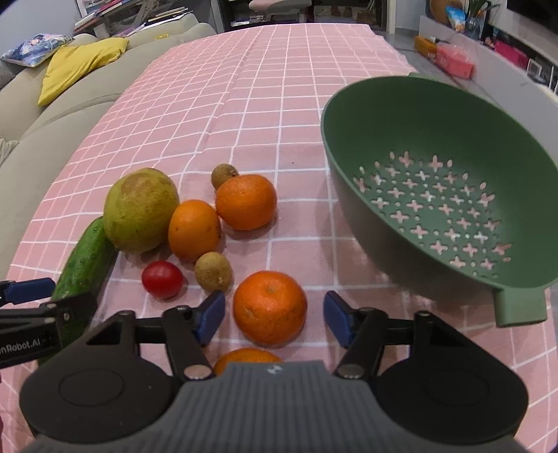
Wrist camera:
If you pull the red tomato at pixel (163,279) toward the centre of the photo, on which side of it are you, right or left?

right

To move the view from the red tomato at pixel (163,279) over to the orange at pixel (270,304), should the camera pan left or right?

right

